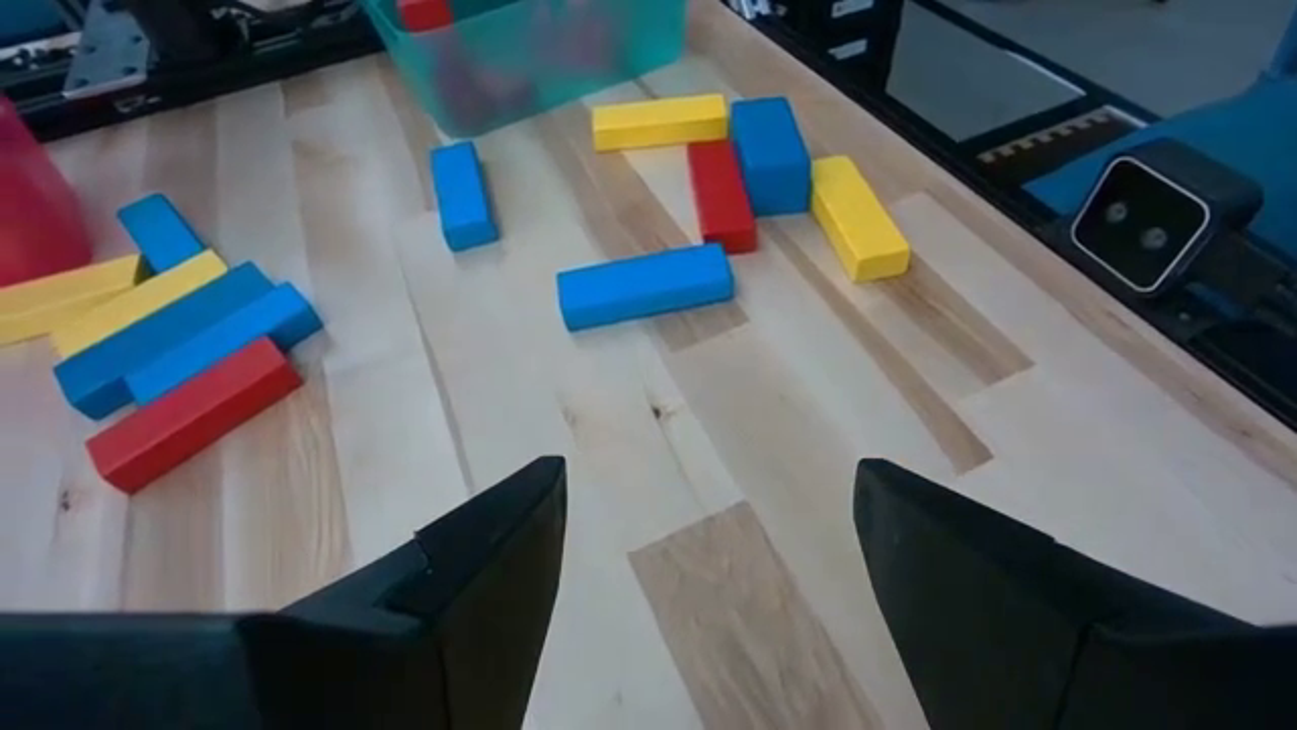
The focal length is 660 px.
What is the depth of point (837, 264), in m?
0.301
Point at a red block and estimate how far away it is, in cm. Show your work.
Position in the image: (146, 445)
Opposite edges: (179, 390), (209, 443)
Size in the image = sqrt((209 - 179)**2 + (443 - 390)**2) = 61 px
Actual size ~ 2.5 cm
Depth = focal length * actual size / size in the image = 660 * 2.5 / 61 = 27.0 cm
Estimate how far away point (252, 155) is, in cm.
40.3
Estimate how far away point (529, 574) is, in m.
0.082
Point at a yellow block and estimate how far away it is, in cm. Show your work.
Position in the image: (872, 246)
Opposite edges: (827, 234), (880, 204)
Size in the image = sqrt((880 - 827)**2 + (234 - 204)**2) = 61 px
Actual size ~ 2.8 cm
Depth = focal length * actual size / size in the image = 660 * 2.8 / 61 = 30.3 cm
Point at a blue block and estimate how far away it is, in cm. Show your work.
Position in the image: (663, 282)
Opposite edges: (559, 303), (730, 268)
Size in the image = sqrt((730 - 559)**2 + (303 - 268)**2) = 175 px
Actual size ~ 7.5 cm
Depth = focal length * actual size / size in the image = 660 * 7.5 / 175 = 28.3 cm
